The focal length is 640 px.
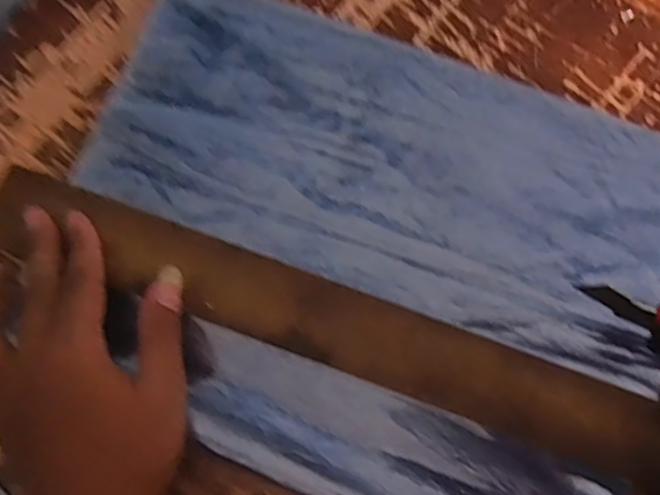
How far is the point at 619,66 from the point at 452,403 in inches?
9.42

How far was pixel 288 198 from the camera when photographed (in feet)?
1.296

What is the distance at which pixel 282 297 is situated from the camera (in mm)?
379

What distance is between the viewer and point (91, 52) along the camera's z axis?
454mm

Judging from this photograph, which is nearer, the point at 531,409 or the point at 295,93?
the point at 531,409

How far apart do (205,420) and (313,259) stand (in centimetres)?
10.9

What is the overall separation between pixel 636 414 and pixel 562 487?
6.0 centimetres

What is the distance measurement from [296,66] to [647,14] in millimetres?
228

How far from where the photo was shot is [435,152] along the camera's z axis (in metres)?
0.390

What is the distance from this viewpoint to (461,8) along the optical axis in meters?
0.424

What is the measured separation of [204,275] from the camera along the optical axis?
0.388m

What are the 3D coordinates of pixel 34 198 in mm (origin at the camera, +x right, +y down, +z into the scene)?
(-172, -27, 414)

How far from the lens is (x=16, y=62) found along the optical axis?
460 millimetres

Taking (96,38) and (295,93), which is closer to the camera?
(295,93)

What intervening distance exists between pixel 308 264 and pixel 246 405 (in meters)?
0.088

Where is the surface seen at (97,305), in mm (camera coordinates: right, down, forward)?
(-123, 33, 365)

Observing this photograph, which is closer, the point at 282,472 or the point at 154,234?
the point at 282,472

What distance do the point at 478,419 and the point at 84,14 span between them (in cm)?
36.3

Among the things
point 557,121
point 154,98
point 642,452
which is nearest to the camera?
point 642,452

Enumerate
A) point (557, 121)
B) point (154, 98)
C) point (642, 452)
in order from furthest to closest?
point (154, 98) > point (557, 121) > point (642, 452)

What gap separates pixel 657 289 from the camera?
35.4cm

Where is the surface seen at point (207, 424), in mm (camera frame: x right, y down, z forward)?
(-67, 99, 360)

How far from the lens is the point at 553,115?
384 millimetres
